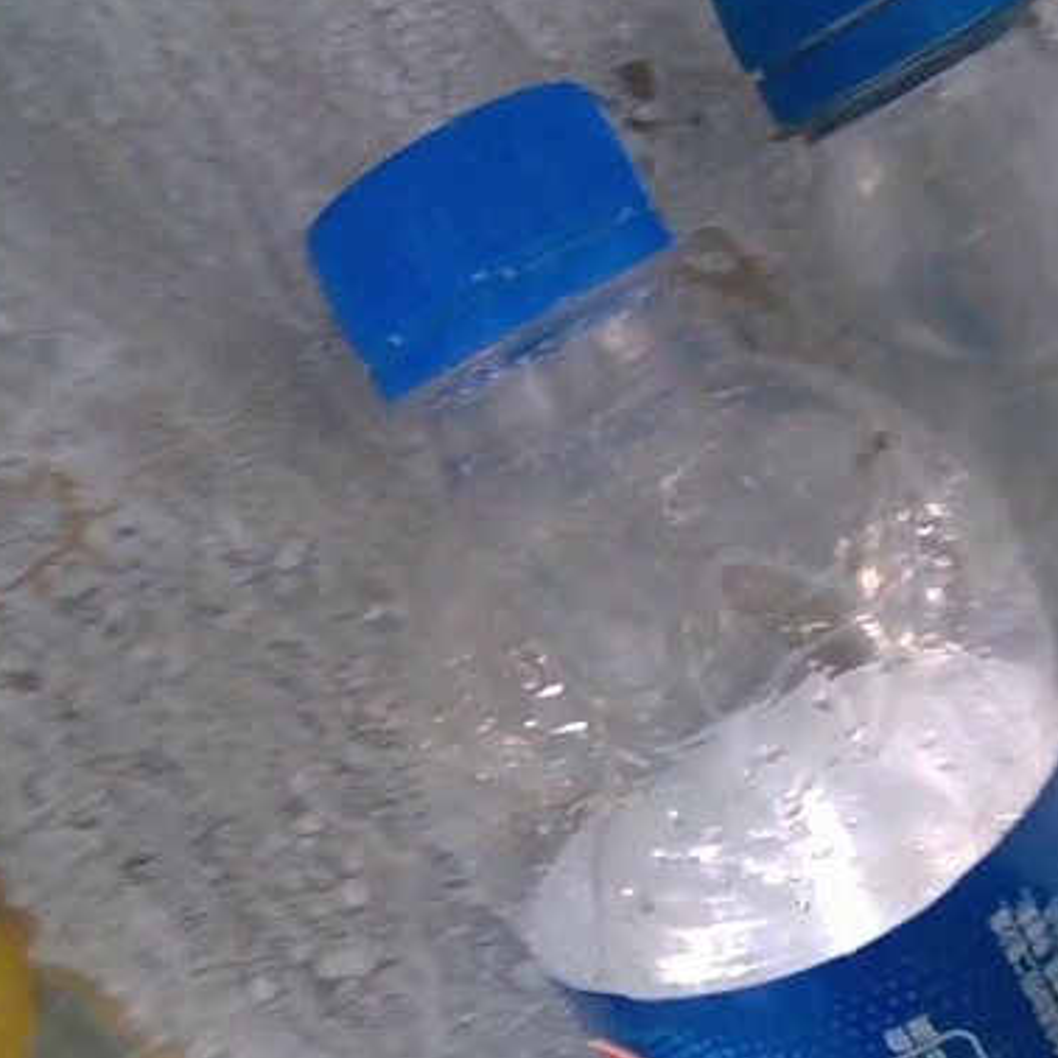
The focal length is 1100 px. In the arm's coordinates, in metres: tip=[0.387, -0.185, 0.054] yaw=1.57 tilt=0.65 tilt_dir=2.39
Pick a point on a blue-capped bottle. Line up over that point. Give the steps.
Blue-capped bottle: pixel (745, 740)
Going straight down, the gripper lands at: (572, 980)
Gap right in the picture ~ 0.009 m
Gap up in the picture ~ 0.021 m
Picture right, in the arm's axes = (cos(yaw), sin(yaw)) = (cos(1.57), sin(1.57)) = (0.001, 1.000)
Picture up, in the arm's axes = (-sin(yaw), cos(yaw)) = (-1.000, 0.001)
Move = gap right * picture right + gap up * picture up = 0.009 * (0.001, 1.000) + 0.021 * (-1.000, 0.001) = (-0.021, 0.009) m
Goal = tip + move = (0.387, -0.185) + (-0.021, 0.009) = (0.366, -0.176) m
Length of the move = sqrt((-0.021)**2 + 0.009**2) = 0.023 m
Lined up to begin with (within 0.02 m)? 0.023 >= 0.02, so no
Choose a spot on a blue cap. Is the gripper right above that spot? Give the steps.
Blue cap: pixel (516, 208)
Going straight down, the gripper lands at: (572, 980)
Gap right in the picture ~ -0.006 m
Gap up in the picture ~ 0.064 m
Picture right, in the arm's axes = (cos(yaw), sin(yaw)) = (cos(1.57), sin(1.57)) = (0.001, 1.000)
Picture up, in the arm's axes = (-sin(yaw), cos(yaw)) = (-1.000, 0.001)
Move = gap right * picture right + gap up * picture up = -0.006 * (0.001, 1.000) + 0.064 * (-1.000, 0.001) = (-0.064, -0.006) m
Goal = tip + move = (0.387, -0.185) + (-0.064, -0.006) = (0.323, -0.191) m
Length of the move = sqrt((-0.064)**2 + (-0.006)**2) = 0.064 m
Lined up (within 0.02 m)? 0.064 >= 0.02, so no
